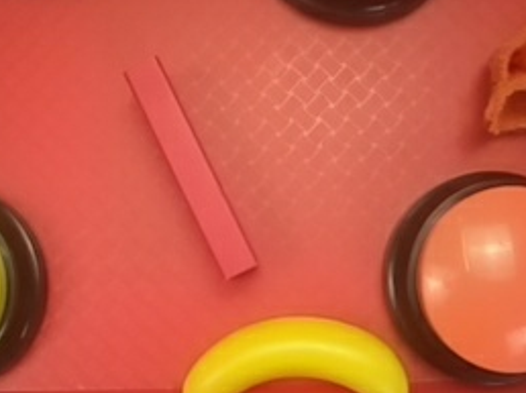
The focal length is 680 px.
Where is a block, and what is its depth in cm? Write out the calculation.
Position in the image: (192, 170)
Edges: (141, 66), (242, 273)
Span in the image = √((242 - 141)² + (273 - 66)²) = 230 px
Actual span ≈ 10.0 cm
Depth = focal length · actual span / span in the image = 680 · 10.0 / 230 = 29.6 cm
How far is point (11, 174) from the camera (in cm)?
31.0
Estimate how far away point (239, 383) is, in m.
0.29
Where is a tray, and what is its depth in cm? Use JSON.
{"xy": [325, 80], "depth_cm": 31.2}
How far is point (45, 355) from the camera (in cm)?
30.8
